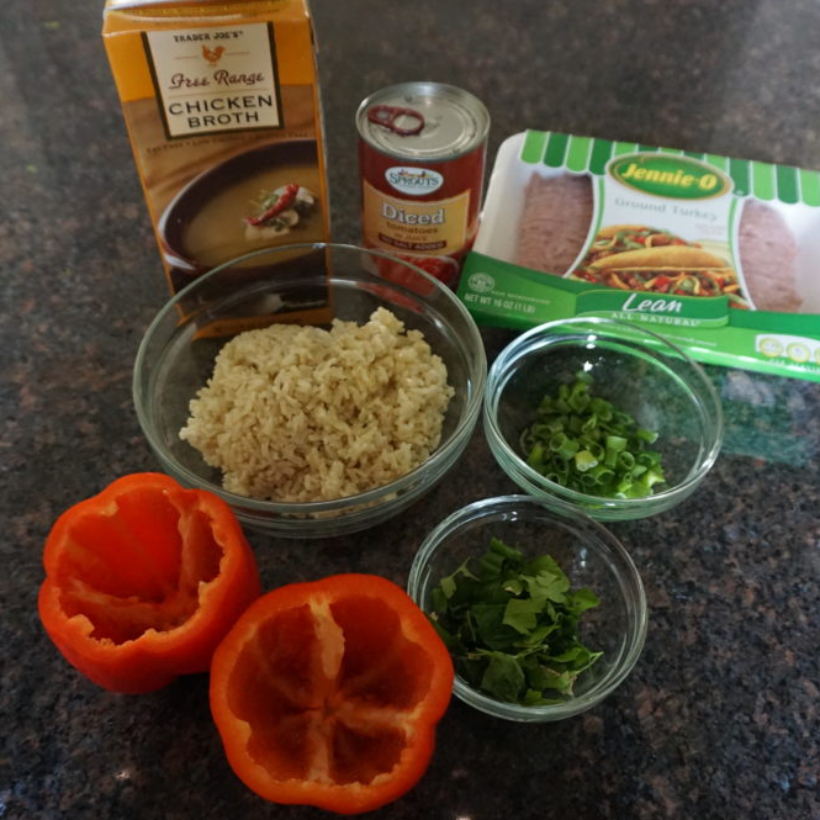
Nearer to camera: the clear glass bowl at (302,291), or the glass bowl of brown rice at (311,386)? The glass bowl of brown rice.
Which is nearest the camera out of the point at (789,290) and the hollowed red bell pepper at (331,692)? The hollowed red bell pepper at (331,692).
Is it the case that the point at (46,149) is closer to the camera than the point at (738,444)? No.
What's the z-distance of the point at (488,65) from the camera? 65.5 centimeters.
